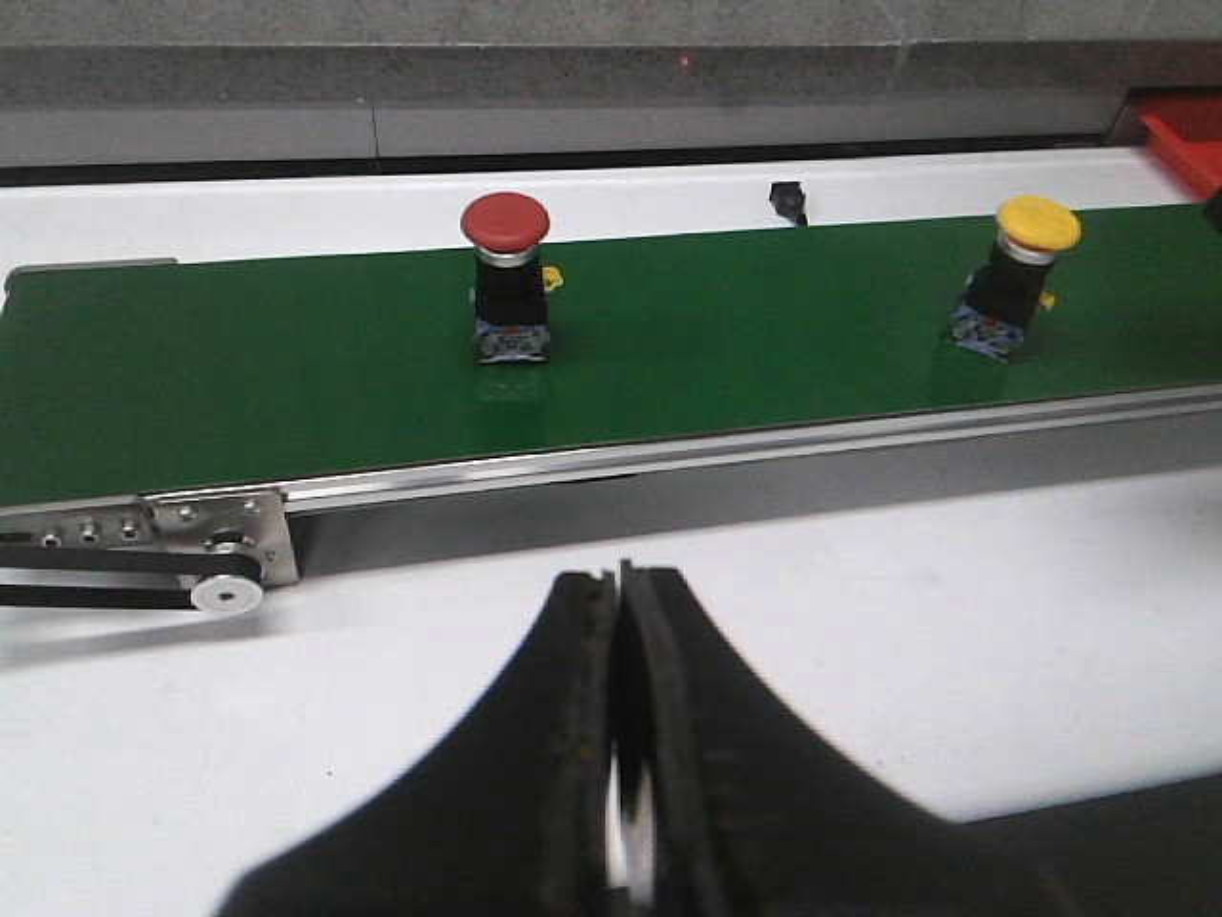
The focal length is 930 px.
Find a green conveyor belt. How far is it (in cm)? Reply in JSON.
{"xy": [172, 377], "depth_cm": 42.1}
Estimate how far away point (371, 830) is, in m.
0.063
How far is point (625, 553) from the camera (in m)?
0.458
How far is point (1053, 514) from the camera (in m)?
0.495
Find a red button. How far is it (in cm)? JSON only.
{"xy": [506, 220], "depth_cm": 40.4}
